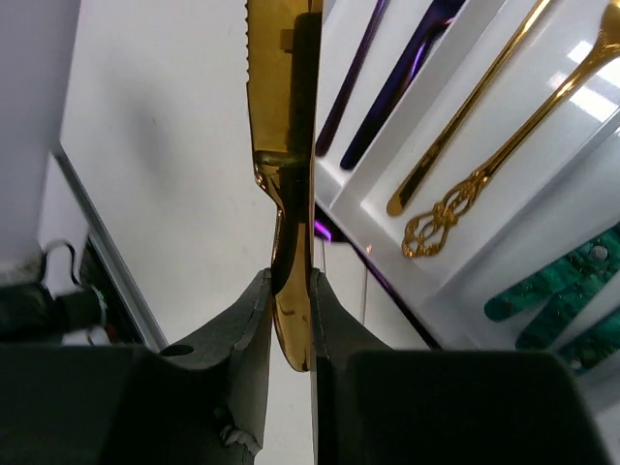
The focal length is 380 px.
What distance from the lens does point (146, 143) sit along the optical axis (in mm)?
444

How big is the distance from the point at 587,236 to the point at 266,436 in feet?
1.059

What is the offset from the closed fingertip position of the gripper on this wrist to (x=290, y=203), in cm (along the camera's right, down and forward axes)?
(0.0, -2.8, -2.6)

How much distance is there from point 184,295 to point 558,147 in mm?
379

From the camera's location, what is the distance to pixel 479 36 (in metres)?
0.193

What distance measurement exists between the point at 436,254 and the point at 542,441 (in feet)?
0.670

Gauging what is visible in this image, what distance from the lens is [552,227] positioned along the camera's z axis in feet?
0.603

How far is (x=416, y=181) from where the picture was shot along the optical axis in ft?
0.743

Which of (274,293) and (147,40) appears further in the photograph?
(147,40)

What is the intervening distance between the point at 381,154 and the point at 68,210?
2.024ft

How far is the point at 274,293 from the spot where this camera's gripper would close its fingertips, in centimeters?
1.3

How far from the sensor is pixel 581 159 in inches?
6.80

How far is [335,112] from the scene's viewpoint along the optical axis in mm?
259

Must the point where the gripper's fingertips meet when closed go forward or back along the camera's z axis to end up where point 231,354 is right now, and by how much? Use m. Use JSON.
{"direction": "back", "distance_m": 0.078}

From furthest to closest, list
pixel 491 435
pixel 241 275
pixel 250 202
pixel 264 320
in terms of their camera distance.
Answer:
pixel 241 275 → pixel 250 202 → pixel 264 320 → pixel 491 435

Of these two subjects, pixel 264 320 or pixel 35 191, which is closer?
pixel 264 320

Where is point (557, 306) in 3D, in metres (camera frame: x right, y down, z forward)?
(0.118, 0.033, 0.180)

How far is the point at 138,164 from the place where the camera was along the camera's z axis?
464 millimetres

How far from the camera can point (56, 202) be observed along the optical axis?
0.682 metres

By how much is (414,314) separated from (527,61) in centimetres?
15.3

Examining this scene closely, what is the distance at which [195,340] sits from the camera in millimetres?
81

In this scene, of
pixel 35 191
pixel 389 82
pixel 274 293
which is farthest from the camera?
pixel 35 191

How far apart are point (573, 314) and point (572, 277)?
0.022 meters

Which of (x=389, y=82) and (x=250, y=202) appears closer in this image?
(x=389, y=82)

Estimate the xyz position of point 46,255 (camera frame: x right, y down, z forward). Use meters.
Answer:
(-0.529, 0.034, 0.754)

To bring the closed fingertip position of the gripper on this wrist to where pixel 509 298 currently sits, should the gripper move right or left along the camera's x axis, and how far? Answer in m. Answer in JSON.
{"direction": "right", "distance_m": 0.105}

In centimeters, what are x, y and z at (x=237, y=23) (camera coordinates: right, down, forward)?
(-6.1, -18.2, 31.9)
